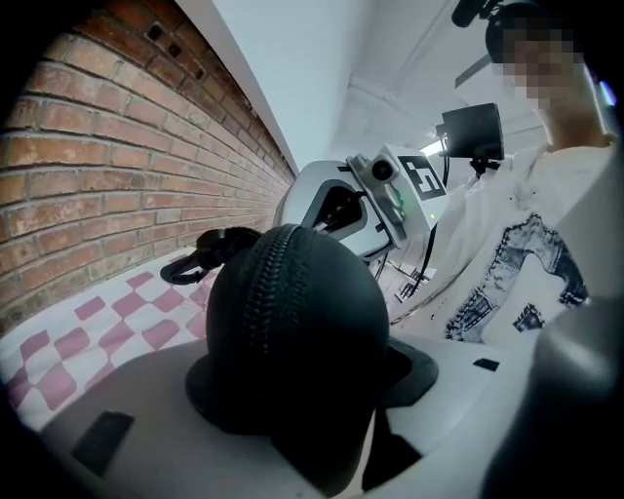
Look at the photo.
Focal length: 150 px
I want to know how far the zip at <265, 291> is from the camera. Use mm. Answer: roughly 76mm
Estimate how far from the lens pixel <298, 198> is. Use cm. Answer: roughly 9.7cm
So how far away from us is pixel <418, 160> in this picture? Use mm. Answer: roughly 115mm
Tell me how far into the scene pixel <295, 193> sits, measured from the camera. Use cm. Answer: roughly 9.6cm
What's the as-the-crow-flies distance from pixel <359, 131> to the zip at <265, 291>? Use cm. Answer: roughly 304.5cm
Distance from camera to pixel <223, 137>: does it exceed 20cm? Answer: yes
